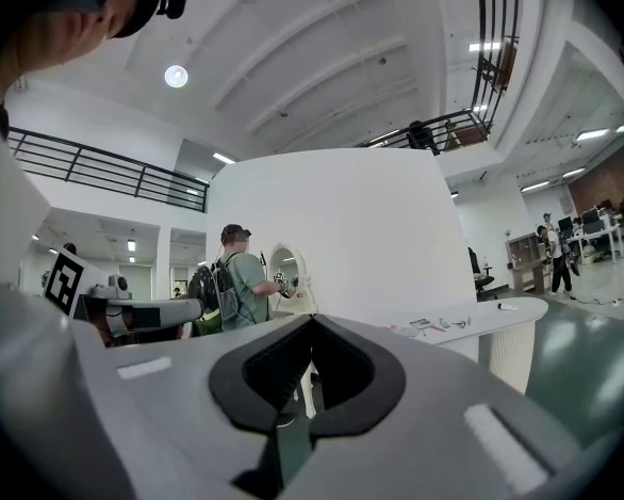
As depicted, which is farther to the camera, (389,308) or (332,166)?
(332,166)

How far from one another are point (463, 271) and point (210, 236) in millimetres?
3904

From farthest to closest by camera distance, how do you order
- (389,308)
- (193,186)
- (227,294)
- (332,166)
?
1. (193,186)
2. (332,166)
3. (389,308)
4. (227,294)

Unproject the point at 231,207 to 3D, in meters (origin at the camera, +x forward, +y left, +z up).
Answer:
(2.626, 1.424, 0.741)

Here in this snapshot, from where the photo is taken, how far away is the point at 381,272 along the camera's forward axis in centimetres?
124.6

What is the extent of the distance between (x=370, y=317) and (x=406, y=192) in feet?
3.566

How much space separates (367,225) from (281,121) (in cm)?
510.5

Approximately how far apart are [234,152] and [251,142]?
0.800 metres

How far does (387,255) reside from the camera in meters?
1.231

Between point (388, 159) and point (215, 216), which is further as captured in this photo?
point (215, 216)

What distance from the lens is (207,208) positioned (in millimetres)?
3313

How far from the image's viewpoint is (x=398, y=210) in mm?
1192

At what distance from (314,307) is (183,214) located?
3224 mm

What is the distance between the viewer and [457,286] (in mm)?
919

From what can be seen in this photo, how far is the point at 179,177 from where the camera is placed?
2917mm

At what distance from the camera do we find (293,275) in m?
1.819

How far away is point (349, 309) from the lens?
1.374 metres

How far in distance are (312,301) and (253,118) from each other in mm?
5668

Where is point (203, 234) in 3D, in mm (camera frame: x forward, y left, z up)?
(3250, 2441, 340)

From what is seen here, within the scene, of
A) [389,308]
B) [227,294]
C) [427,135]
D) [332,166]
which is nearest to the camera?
[227,294]

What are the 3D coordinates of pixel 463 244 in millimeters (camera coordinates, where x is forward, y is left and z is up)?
(908, -1107, 26)

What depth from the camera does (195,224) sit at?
118.69 inches

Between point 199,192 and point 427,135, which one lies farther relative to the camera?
point 199,192
